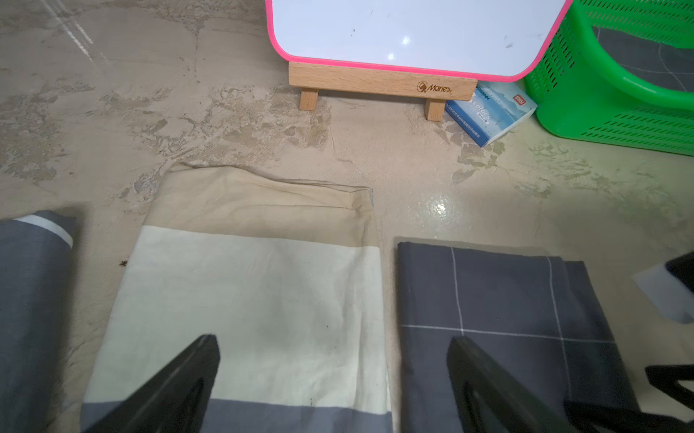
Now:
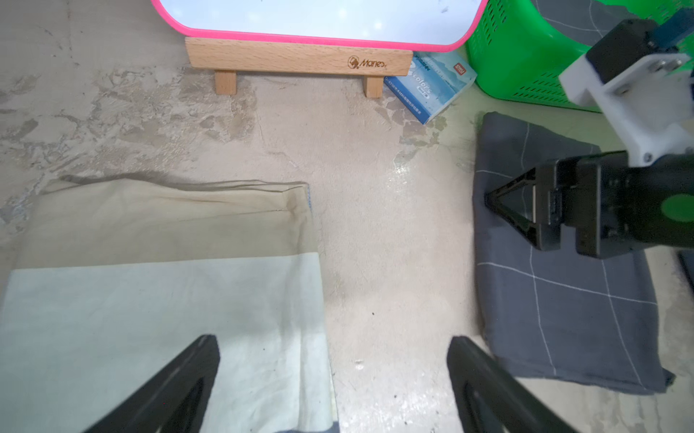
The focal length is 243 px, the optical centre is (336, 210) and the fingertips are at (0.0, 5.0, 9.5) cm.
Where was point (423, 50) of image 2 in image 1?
[486, 80]
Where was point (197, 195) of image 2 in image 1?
[282, 186]
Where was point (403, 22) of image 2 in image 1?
[468, 54]
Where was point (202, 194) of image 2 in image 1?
[286, 185]
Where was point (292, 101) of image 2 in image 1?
[360, 119]
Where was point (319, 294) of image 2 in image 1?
[379, 284]
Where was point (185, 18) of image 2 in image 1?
[289, 47]
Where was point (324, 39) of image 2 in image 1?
[397, 67]
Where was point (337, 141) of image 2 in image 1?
[398, 155]
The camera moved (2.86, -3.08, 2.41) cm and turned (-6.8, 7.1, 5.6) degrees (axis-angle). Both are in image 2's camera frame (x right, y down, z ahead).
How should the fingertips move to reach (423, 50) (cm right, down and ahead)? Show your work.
Same point in image 1: (486, 80)
Lens distortion: small
Corrected for the turn = (486, 80) rotated by (6.8, -7.1, -5.6) degrees = (442, 37)
Shift in x = 442 - 423 = 19 px
Pixels from centre = 442 - 336 = 106 px
Depth = (focal length * move right - pixels from centre * move ahead) / shift = (243 * 2.86 - 106 * 2.41) / 19 = (694.98 - 255.46) / 19 = 439.52 / 19 = 23.1 cm
Right of the camera: about 8.4 cm
Down from the camera: about -14.3 cm
Offset = (right, down, depth) - fingertips = (8.4, -14.3, 23.1) - (0.0, 5.0, 9.5) = (8.4, -19.3, 13.6) cm
If I closed now, would that point be between the fingertips? no
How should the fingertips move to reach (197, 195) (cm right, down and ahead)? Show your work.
Same point in image 1: (282, 186)
Lens distortion: small
Corrected for the turn = (282, 186) rotated by (6.8, -7.1, -5.6) degrees = (244, 162)
Shift in x = 244 - 197 = 47 px
Pixels from centre = 244 - 336 = -92 px
Depth = (focal length * move right - pixels from centre * move ahead) / shift = (243 * 2.86 - (-92) * 2.41) / 47 = (694.98 - (-221.72)) / 47 = 916.7 / 47 = 19.5 cm
Right of the camera: about -11.0 cm
Down from the camera: about -1.1 cm
Offset = (right, down, depth) - fingertips = (-11.0, -1.1, 19.5) - (0.0, 5.0, 9.5) = (-11.0, -6.1, 10.0) cm
If I closed now, would that point be between the fingertips? no
